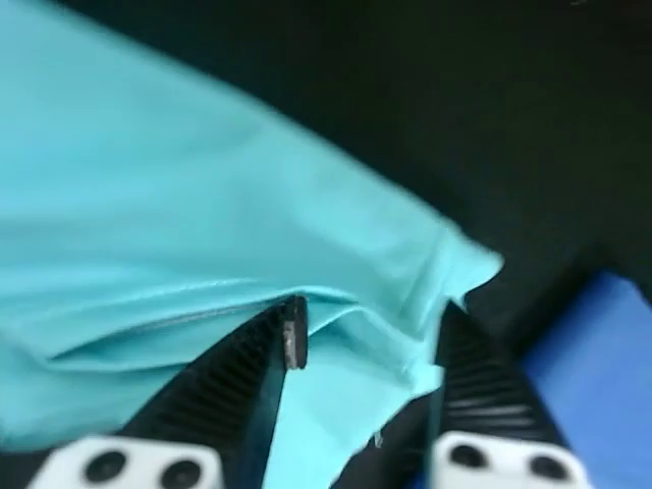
**Question:** Camera distance of the spot at [522, 209] (centimeters)?
**Answer:** Somewhere near 17.7 cm.

**Question:** From where this photo was taken, how far away is the spot at [608, 19] (centimeters)?
**Answer:** I'd estimate 16.5 cm.

**Question:** Not the pixel distance, the real one: how far is the spot at [564, 127] from the spot at [476, 128] (centimeters)?
**Answer:** Just about 3.4 cm.

**Question:** Can you see whether the spot at [87, 222] or the spot at [564, 127] is farther from the camera?
**Answer:** Farther: the spot at [564, 127]

**Question:** Say the depth of the spot at [249, 287]. I need it in centimeters.
**Answer:** Roughly 15.6 cm.

**Question:** Camera distance of the spot at [476, 128] (centimeters)?
**Answer:** Close to 16.8 cm.

